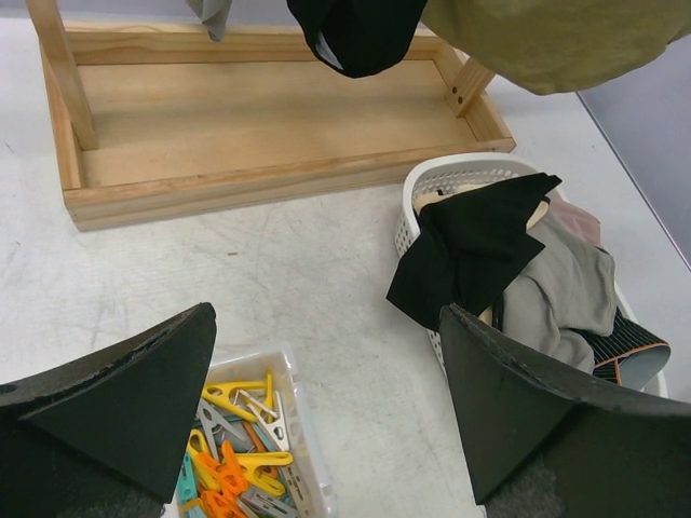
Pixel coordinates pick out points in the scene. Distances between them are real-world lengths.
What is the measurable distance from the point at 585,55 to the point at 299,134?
1.105 ft

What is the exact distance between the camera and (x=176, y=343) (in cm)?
11.4

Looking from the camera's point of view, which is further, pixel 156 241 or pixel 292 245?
pixel 292 245

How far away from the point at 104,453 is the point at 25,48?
0.604m

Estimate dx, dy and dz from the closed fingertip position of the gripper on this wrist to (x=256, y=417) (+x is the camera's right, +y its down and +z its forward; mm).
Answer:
(-72, 118, 224)

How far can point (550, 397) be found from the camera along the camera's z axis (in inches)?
2.79

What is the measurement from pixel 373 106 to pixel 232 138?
0.219 m

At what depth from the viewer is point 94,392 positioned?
0.077m

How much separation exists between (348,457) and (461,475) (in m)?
0.125

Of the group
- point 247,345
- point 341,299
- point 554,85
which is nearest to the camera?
point 554,85

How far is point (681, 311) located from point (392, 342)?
0.495 meters

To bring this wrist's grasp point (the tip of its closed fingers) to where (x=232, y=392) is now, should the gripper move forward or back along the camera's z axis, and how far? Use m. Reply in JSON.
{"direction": "forward", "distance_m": 0.229}

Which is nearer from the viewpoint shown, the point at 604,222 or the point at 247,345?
the point at 247,345

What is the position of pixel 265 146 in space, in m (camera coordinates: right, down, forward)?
(-0.098, -0.148, 0.533)

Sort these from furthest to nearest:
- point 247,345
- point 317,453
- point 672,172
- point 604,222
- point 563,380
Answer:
point 672,172 → point 604,222 → point 247,345 → point 317,453 → point 563,380

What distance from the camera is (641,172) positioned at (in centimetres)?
79.2

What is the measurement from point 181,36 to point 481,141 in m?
0.411

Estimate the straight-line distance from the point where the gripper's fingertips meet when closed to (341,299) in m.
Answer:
0.333

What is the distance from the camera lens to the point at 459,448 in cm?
45.0

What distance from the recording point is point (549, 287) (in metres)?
0.411

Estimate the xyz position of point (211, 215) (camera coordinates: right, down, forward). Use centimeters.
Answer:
(-14.8, -5.5, 47.6)

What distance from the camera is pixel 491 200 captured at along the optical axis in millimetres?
463

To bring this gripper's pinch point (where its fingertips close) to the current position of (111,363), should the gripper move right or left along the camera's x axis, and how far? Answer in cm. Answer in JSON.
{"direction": "left", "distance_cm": 4.4}

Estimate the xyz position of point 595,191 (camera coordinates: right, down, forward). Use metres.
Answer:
(0.421, -0.121, 0.703)

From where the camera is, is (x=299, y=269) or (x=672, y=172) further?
(x=672, y=172)

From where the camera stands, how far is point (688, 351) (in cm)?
61.4

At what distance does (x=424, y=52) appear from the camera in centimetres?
68.8
